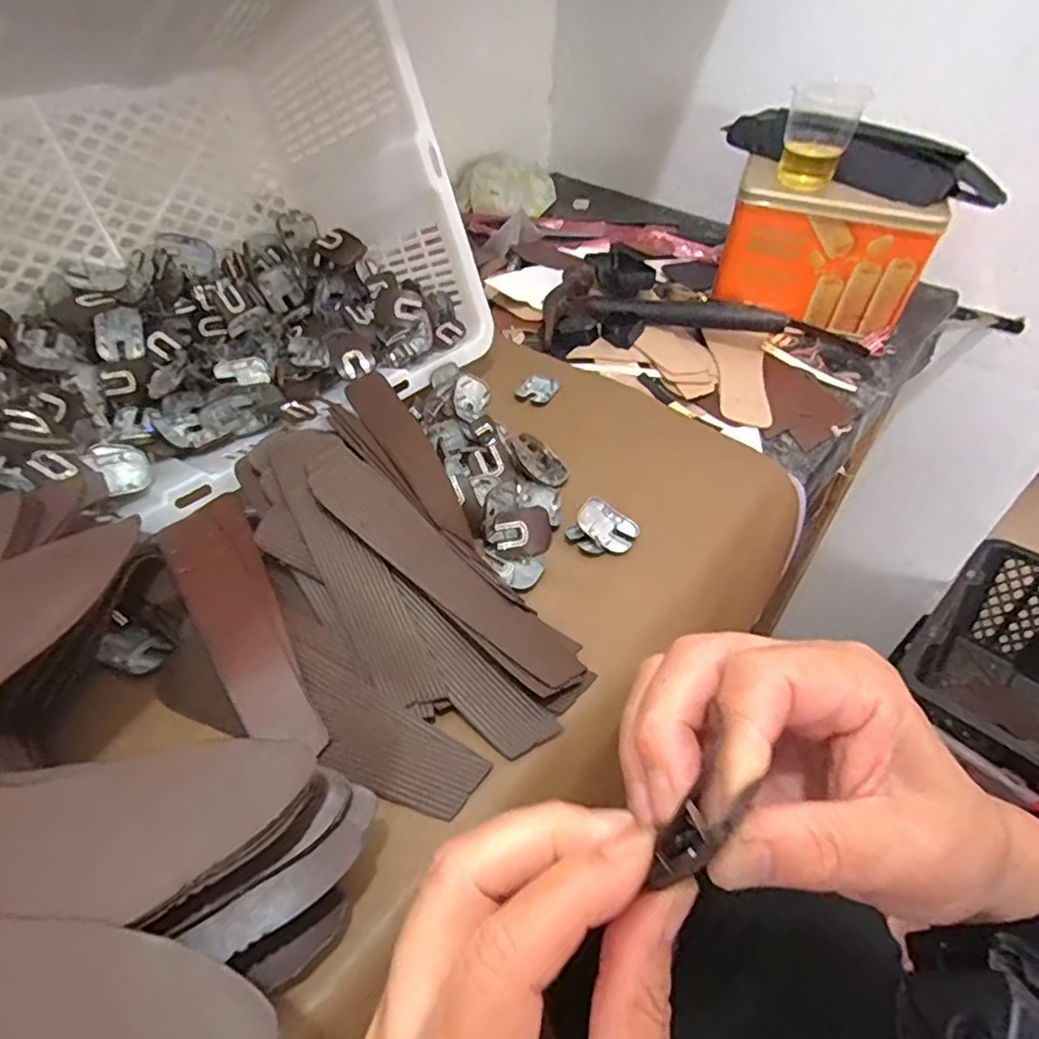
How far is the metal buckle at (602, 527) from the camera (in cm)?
40.6
